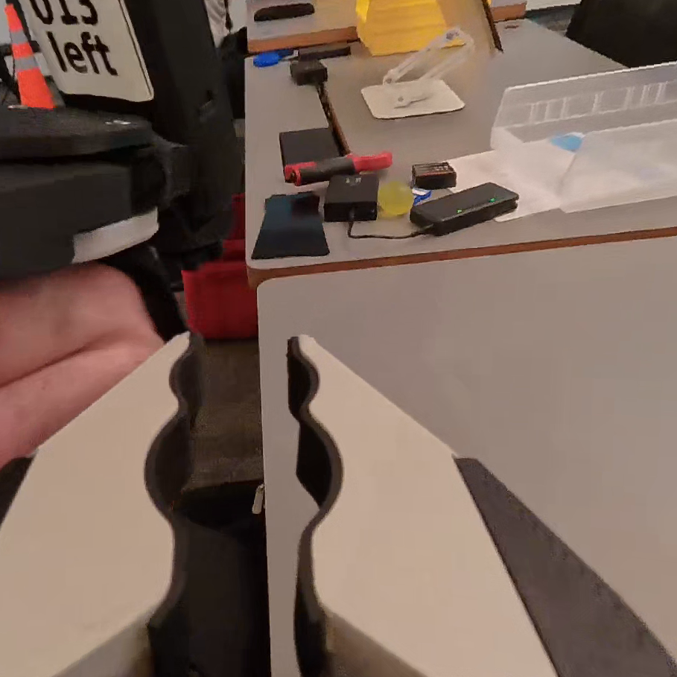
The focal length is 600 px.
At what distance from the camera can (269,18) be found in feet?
6.442

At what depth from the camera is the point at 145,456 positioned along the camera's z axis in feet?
0.291

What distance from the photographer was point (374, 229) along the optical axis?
2.713 feet

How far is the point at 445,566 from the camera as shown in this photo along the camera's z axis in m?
0.077

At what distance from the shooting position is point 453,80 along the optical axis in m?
1.391

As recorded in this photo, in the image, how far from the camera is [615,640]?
0.231ft

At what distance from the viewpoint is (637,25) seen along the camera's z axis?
1.627 meters

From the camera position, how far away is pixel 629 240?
0.780 m
